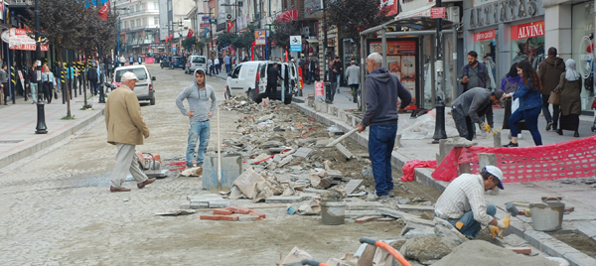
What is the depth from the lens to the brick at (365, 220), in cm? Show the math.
Edges: (354, 221), (379, 216)
Actual size across the view ≈ 27.1 cm
Size in the image = √((379 − 354)² + (221 − 216)²) = 25 px
Focal length ≈ 690 px
Distance = focal length × actual size / size in the image = 690 × 27.1 / 25 = 748.0 cm
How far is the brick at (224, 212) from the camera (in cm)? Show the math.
Edges: (213, 211), (232, 211)
Actual size across the view ≈ 21.4 cm
Size in the image = 232 − 213 = 19 px
Distance = focal length × actual size / size in the image = 690 × 21.4 / 19 = 777.2 cm
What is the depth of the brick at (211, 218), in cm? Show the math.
Edges: (199, 217), (220, 217)
Actual size across the view ≈ 22.5 cm
Size in the image = 220 − 199 = 21 px
Distance = focal length × actual size / size in the image = 690 × 22.5 / 21 = 739.3 cm
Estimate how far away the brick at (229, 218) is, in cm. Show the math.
Edges: (220, 217), (238, 217)
Actual size across the view ≈ 20.0 cm
Size in the image = 238 − 220 = 18 px
Distance = focal length × actual size / size in the image = 690 × 20.0 / 18 = 766.7 cm
